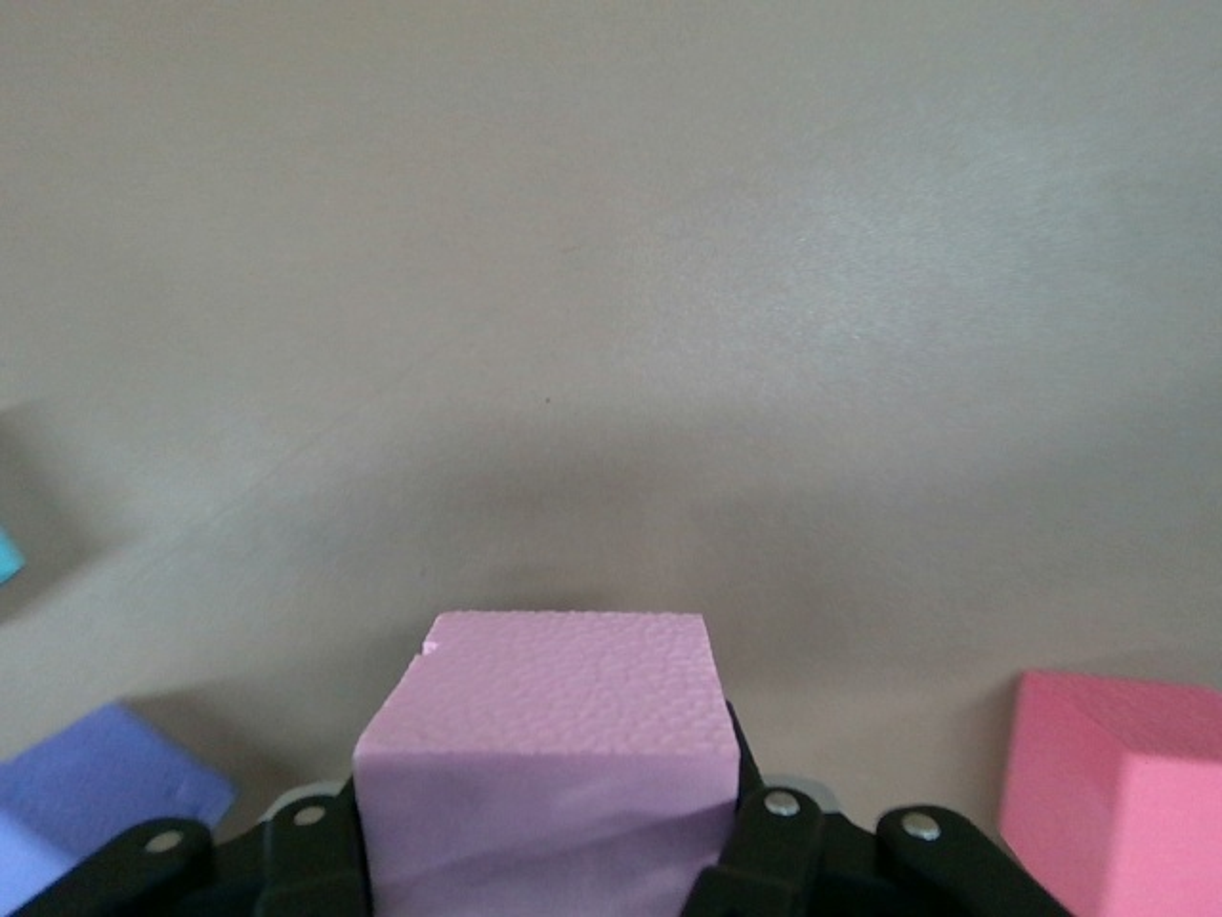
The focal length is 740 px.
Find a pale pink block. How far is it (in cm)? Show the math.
Pixel: (545, 768)
Opposite edges: (354, 764), (737, 764)
Size in pixels = 737 - 354 = 383 px
Actual size: about 6.0 cm
Distance from the camera = focal length * actual size / size in pixels = 740 * 6.0 / 383 = 11.6 cm
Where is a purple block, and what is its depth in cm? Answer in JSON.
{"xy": [107, 774], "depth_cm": 25.3}
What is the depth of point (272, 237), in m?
0.254
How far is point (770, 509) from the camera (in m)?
0.247
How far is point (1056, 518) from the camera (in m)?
0.239
